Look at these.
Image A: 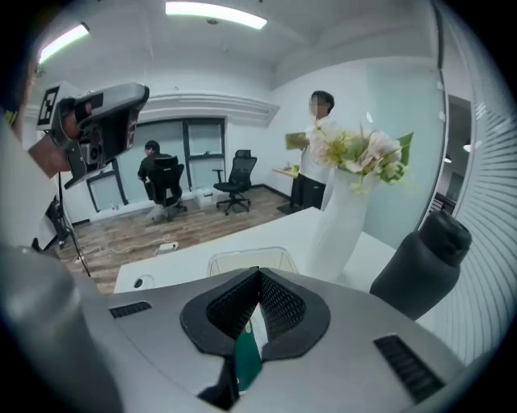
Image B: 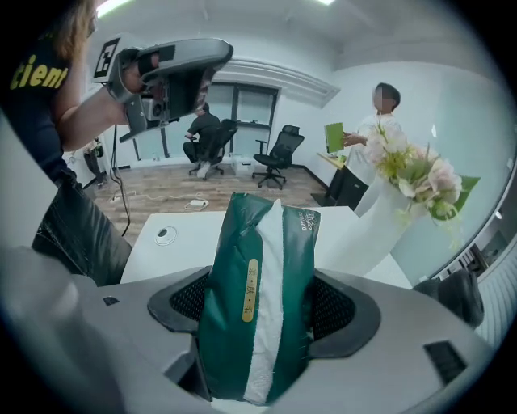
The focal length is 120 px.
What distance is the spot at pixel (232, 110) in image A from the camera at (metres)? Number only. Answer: 2.29
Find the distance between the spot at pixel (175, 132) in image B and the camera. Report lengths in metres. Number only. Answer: 2.26
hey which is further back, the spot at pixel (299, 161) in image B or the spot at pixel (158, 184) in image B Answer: spot at pixel (299, 161) in image B
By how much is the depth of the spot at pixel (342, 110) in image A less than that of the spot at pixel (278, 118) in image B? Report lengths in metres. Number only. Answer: 1.15
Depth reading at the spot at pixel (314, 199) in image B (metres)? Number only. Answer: 2.12
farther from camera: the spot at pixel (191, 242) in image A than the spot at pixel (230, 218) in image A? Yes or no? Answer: no
